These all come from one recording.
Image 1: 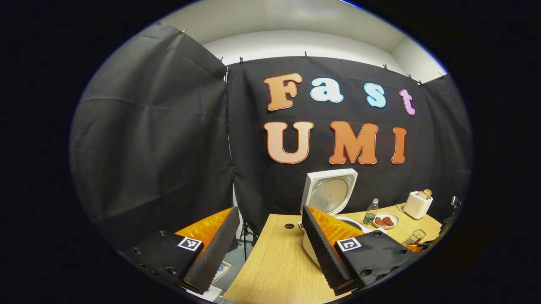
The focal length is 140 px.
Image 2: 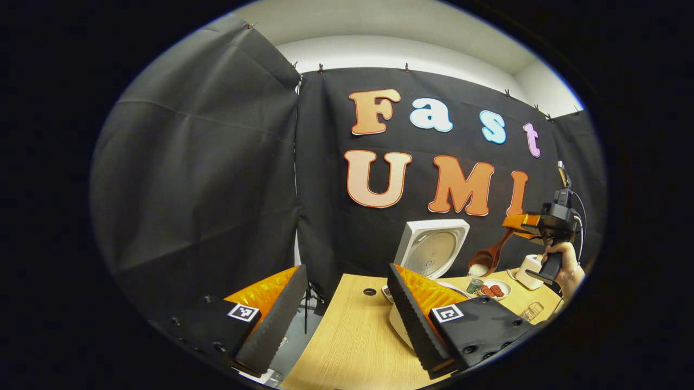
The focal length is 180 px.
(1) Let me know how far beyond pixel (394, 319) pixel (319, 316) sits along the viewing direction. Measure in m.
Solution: It's 0.651 metres deeper.
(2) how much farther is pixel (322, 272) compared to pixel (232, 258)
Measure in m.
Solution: My estimate is 0.523 metres.
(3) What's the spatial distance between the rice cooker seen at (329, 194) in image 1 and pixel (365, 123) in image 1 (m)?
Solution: It's about 0.609 metres.
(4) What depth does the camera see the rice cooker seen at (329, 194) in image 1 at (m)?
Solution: I'd say 0.467 metres.
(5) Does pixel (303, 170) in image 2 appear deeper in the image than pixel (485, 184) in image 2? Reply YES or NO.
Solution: YES
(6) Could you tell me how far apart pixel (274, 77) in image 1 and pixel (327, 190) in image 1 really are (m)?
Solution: I'd say 0.912 metres.
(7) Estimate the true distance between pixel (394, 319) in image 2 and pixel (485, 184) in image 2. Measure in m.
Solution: About 0.773 metres apart.
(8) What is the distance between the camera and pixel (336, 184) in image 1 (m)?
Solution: The depth is 0.455 metres.
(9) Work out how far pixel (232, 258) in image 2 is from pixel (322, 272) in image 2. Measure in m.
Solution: Estimated: 0.652 metres.
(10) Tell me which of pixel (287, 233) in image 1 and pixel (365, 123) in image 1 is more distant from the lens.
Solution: Looks like pixel (365, 123) in image 1.
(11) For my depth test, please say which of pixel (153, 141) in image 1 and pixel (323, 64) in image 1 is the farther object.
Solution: It would be pixel (323, 64) in image 1.
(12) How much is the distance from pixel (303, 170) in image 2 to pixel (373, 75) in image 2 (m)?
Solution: About 0.770 metres.
